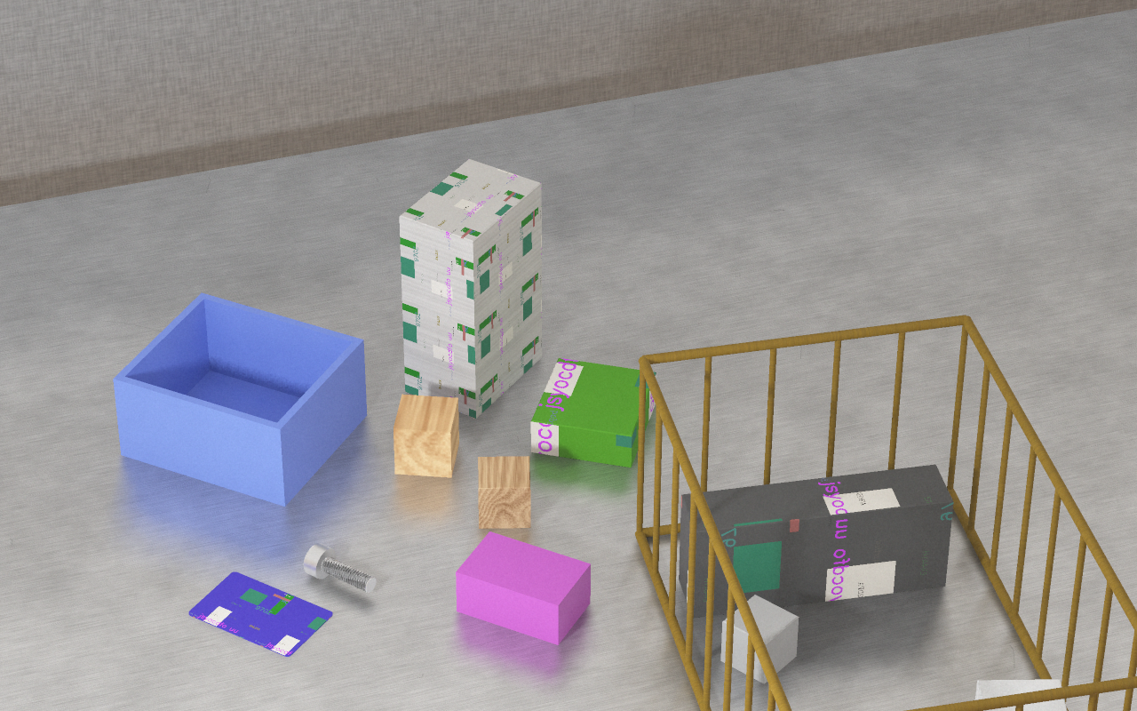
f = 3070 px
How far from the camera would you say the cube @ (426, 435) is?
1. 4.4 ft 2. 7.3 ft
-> 2. 7.3 ft
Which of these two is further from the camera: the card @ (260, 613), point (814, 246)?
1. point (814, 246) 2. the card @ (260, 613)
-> 1. point (814, 246)
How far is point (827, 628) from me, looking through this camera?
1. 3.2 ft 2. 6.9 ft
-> 2. 6.9 ft
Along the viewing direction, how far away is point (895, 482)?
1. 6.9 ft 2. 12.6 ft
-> 1. 6.9 ft
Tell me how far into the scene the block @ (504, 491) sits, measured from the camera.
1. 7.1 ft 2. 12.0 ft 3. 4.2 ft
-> 1. 7.1 ft
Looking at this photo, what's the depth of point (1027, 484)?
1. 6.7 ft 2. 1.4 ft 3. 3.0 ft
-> 1. 6.7 ft
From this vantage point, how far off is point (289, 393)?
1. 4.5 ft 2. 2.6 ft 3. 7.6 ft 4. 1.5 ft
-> 3. 7.6 ft
